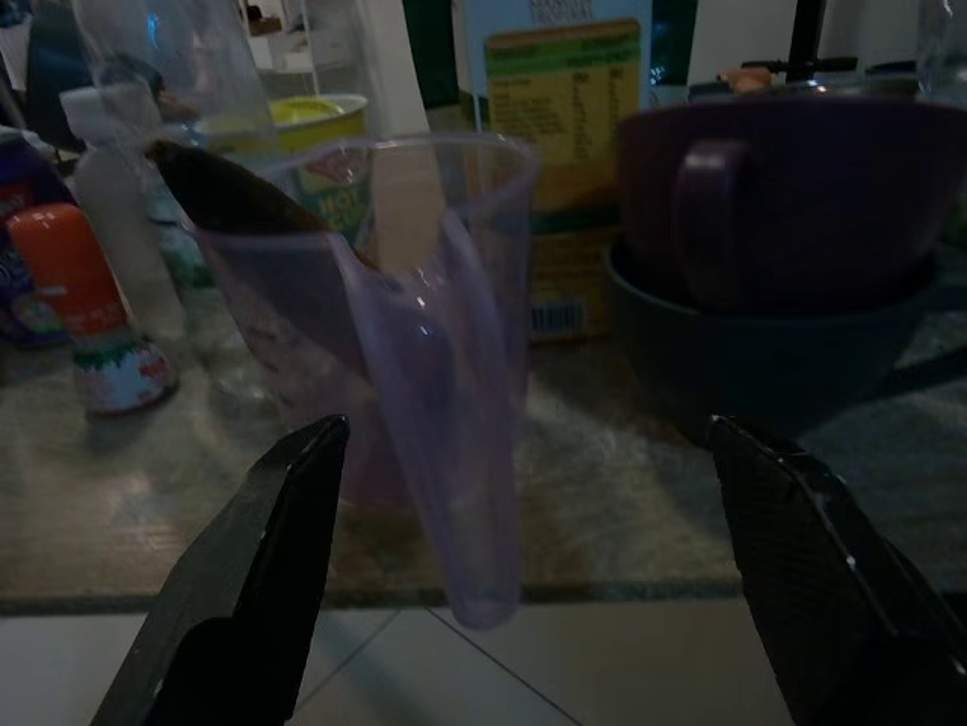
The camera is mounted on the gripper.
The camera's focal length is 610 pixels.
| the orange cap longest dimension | 0.055 m |
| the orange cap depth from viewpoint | 0.252 m |
